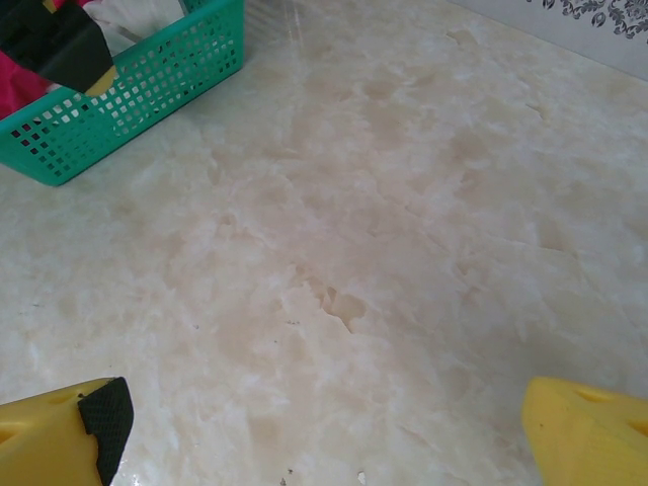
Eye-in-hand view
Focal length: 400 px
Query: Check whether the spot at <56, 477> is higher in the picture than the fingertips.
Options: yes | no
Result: no
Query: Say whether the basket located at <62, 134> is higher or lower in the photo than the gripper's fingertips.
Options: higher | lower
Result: higher
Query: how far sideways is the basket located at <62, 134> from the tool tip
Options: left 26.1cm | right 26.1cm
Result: left 26.1cm
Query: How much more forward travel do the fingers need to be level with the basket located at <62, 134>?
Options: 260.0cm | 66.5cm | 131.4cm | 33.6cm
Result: 33.6cm
